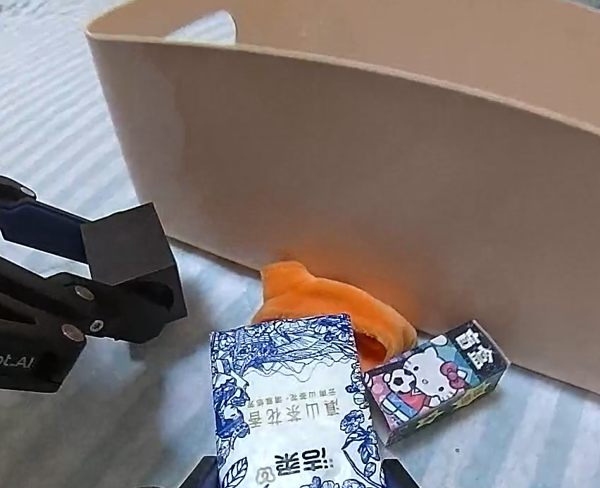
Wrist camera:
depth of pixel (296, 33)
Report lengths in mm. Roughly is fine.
355 mm
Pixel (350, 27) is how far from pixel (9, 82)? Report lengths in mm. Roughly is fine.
326 mm
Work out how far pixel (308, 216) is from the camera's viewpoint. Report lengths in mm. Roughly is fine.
198 mm
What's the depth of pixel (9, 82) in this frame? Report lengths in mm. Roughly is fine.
441 mm
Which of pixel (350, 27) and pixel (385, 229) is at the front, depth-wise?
Pixel (385, 229)
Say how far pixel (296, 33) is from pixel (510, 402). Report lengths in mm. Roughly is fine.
282 mm
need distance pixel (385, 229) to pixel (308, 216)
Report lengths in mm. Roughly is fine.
31 mm
